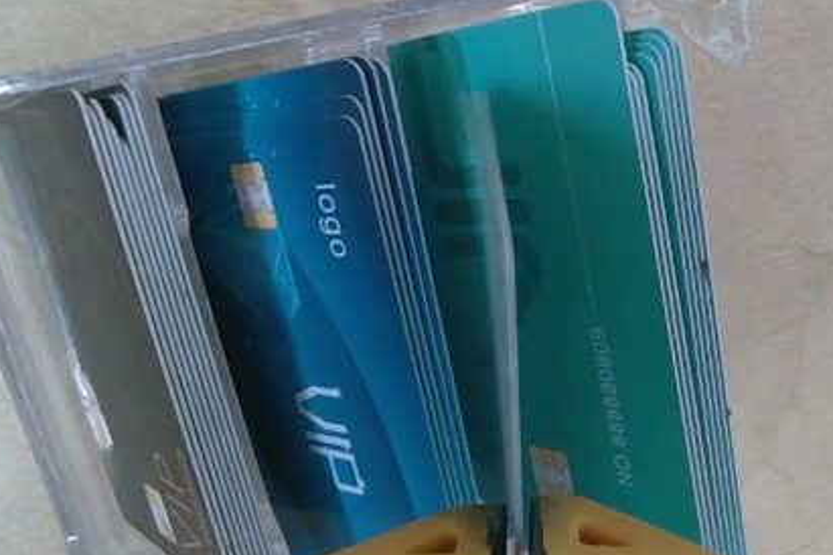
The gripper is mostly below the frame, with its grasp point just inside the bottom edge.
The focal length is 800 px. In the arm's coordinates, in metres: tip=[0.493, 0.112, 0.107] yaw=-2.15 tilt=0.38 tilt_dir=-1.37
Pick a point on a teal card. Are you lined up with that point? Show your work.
Teal card: pixel (602, 395)
Going straight down, the gripper lands at: (469, 432)
Offset right in the picture ≈ 0.020 m
Offset up in the picture ≈ 0.006 m
Picture right, in the arm's axes = (cos(yaw), sin(yaw)) = (cos(-2.15), sin(-2.15)) = (-0.547, -0.837)
Picture up, in the arm's axes = (-sin(yaw), cos(yaw)) = (0.837, -0.547)
Move = offset right × picture right + offset up × picture up = 0.020 × (-0.547, -0.837) + 0.006 × (0.837, -0.547) = (-0.006, -0.020) m
New position = tip + move = (0.493, 0.112) + (-0.006, -0.020) = (0.487, 0.092) m
Length of the move = √((-0.006)² + (-0.020)²) = 0.021 m
Lined up (within 0.02 m)? 0.021 ≥ 0.02, so no
